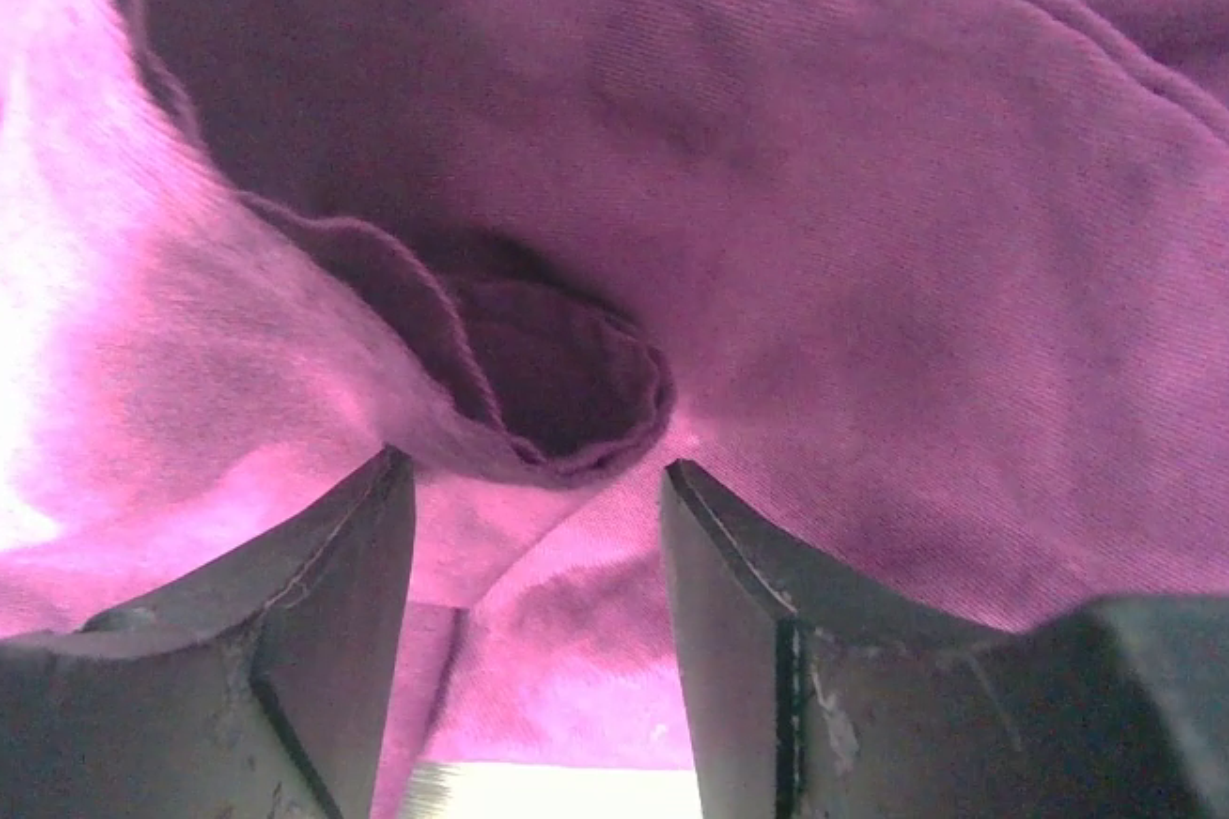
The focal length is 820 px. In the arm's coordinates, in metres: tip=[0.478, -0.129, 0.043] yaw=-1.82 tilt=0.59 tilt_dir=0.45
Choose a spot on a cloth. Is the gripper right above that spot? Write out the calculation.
Cloth: pixel (839, 207)
Where the gripper would land: (533, 476)
Error right in the image ~ 0.044 m
Error up in the image ~ 0.049 m
Image right, in the arm's axes = (cos(yaw), sin(yaw)) = (cos(-1.82), sin(-1.82)) = (-0.247, -0.969)
Image up, in the arm's axes = (-sin(yaw), cos(yaw)) = (0.969, -0.247)
Move = error right * image right + error up * image up = 0.044 * (-0.247, -0.969) + 0.049 * (0.969, -0.247) = (0.037, -0.055) m
Target = tip + move = (0.478, -0.129) + (0.037, -0.055) = (0.515, -0.184) m
Length of the move = sqrt(0.037**2 + (-0.055)**2) = 0.066 m
Lined up (within 0.02 m)? 0.066 >= 0.02, so no
